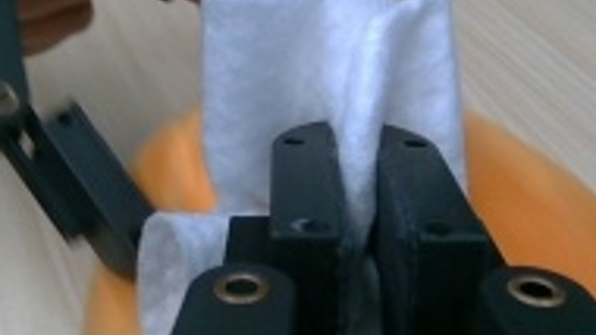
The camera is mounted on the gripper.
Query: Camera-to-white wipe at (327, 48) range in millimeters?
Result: 108 millimetres.
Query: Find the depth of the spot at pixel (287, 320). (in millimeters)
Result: 65 millimetres.
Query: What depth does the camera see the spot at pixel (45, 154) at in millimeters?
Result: 135 millimetres.
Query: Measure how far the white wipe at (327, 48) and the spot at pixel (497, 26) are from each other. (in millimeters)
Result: 241 millimetres.
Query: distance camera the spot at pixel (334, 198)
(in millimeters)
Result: 81 millimetres.
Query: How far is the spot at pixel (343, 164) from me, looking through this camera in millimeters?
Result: 95 millimetres.
